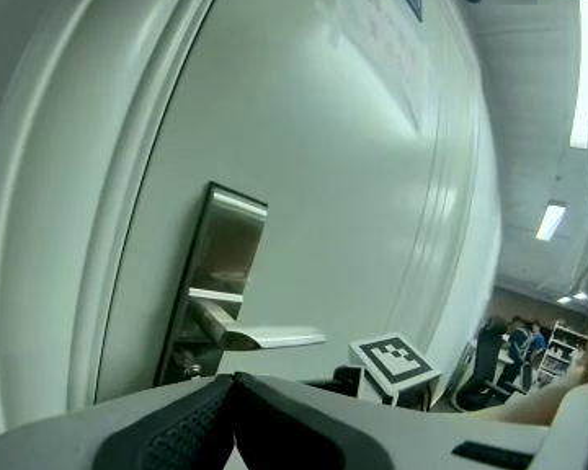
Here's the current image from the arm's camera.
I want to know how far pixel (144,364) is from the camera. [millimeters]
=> approximately 195 millimeters
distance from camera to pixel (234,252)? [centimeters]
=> approximately 23.8 centimeters
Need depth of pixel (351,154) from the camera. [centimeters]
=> approximately 35.7 centimeters
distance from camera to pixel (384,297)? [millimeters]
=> approximately 524 millimeters
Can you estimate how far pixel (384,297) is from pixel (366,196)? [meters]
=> approximately 0.239 meters
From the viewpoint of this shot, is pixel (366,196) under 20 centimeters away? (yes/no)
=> no
